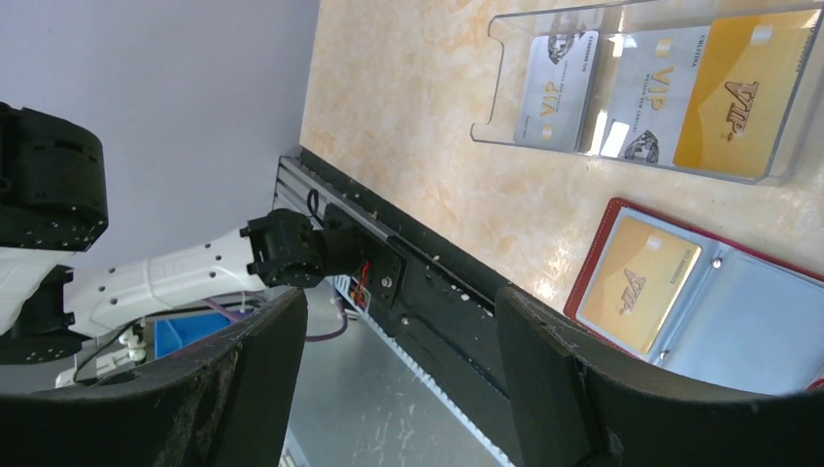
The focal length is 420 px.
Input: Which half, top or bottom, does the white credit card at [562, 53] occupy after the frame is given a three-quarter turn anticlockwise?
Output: bottom
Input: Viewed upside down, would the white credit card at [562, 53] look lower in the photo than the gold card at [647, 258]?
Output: yes
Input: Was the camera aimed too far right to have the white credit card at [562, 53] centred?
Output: no
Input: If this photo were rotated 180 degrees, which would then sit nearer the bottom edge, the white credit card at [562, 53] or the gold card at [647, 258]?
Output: the white credit card
